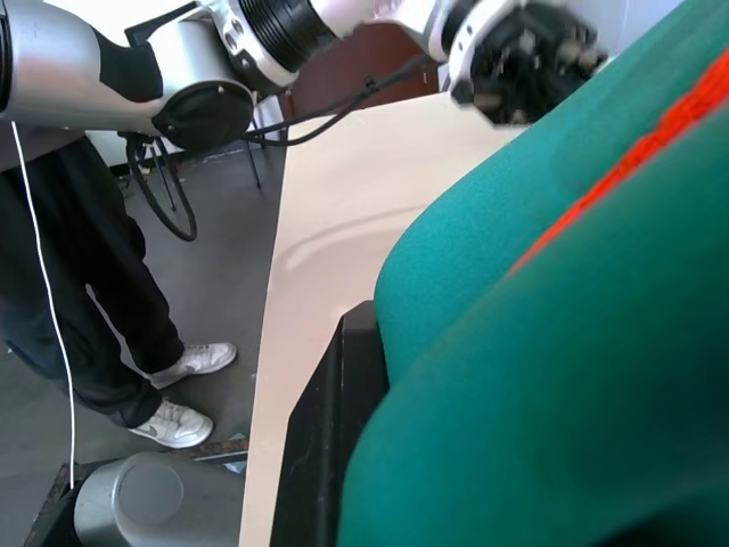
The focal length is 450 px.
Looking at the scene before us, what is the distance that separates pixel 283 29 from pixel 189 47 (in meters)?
0.062

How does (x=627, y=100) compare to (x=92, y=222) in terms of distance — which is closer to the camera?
(x=627, y=100)

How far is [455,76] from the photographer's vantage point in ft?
0.930

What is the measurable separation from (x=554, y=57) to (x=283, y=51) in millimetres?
170

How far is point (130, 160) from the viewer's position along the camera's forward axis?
12.60 inches

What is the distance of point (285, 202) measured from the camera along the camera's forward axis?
50.0 centimetres

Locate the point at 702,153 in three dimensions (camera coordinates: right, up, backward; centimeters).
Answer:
(3.5, 1.2, -4.5)

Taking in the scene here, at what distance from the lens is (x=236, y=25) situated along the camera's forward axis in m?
0.288

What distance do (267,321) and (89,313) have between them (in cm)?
78.4

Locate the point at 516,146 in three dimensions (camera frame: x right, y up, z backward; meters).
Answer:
(0.026, 0.021, -0.075)

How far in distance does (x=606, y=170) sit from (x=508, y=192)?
0.014 metres

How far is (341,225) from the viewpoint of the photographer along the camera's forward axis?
1.488ft

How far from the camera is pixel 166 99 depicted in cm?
29.2

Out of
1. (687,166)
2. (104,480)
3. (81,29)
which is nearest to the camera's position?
(687,166)

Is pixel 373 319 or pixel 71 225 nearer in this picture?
pixel 373 319

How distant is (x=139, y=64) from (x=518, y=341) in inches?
12.26

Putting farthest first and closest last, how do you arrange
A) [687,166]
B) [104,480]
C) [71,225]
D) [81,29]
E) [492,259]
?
[71,225] > [104,480] > [81,29] > [492,259] > [687,166]

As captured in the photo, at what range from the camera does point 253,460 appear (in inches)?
10.64

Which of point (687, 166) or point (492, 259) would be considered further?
point (492, 259)

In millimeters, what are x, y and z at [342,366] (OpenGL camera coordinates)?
(-3, -15, -70)

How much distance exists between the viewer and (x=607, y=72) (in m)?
0.070

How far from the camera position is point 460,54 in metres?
0.277

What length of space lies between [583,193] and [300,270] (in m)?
0.352
